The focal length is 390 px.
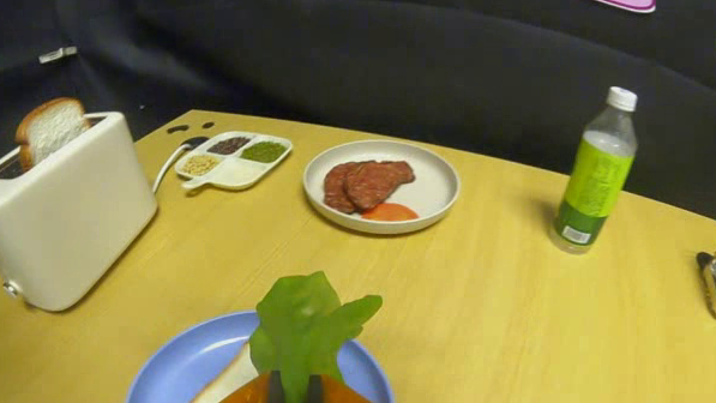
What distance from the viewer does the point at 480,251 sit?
42.8 cm

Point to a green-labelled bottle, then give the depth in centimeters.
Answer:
(595,173), 36.0 centimeters

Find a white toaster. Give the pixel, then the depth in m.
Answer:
[64,211], 0.302 m

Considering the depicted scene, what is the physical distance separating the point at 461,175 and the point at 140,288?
461 mm

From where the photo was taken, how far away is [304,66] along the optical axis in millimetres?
688

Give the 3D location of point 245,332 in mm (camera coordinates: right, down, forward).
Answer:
(-92, 126, 303)

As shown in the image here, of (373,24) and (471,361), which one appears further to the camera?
(373,24)

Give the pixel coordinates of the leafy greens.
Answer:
(306, 326)

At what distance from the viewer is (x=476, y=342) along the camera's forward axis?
32.1 centimetres

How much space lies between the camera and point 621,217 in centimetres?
48.3

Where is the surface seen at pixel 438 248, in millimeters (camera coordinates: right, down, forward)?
(91, 59, 431)

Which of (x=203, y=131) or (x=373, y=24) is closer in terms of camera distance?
(x=373, y=24)

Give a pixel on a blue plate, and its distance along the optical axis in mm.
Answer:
[166, 384], 250 mm

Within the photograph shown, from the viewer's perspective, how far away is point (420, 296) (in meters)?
0.370

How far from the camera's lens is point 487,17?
530 mm

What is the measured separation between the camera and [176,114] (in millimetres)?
861

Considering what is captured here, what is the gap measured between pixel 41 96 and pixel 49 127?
2.023 feet

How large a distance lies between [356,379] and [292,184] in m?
0.343

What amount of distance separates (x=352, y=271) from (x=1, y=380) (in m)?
0.398

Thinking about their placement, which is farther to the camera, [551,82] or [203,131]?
[203,131]

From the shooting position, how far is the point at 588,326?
0.329m
